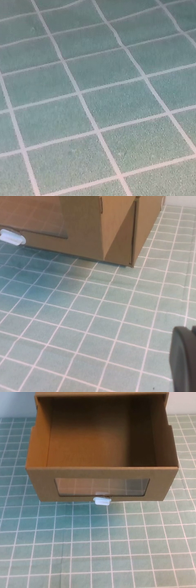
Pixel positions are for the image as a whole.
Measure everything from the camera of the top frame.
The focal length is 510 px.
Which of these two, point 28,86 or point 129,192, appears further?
point 28,86

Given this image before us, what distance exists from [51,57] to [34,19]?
0.187 feet

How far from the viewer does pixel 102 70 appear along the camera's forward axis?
367 millimetres

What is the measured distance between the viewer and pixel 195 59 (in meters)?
0.372

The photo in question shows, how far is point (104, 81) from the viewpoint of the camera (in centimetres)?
35.7

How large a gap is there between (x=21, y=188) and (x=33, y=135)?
0.141ft

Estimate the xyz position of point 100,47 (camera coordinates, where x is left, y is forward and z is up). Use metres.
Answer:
(-0.002, 0.388, 0.038)

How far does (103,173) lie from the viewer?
29.3cm

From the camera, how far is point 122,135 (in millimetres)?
316

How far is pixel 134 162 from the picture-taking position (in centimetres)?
29.8

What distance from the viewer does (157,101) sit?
0.339 m

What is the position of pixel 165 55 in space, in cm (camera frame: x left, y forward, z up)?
(-4.8, 37.6, 3.0)

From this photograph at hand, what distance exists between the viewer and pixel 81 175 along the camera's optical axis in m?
0.292

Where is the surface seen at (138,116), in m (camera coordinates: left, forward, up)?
(-0.026, 0.329, -0.012)

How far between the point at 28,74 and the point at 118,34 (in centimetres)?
8.1

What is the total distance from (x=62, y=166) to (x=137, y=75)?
0.319 feet

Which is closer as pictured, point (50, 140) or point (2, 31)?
point (50, 140)

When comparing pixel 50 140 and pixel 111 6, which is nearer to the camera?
pixel 50 140

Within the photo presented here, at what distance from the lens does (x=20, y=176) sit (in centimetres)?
29.2

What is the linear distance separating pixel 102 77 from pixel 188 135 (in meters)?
0.078

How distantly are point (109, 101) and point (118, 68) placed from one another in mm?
36
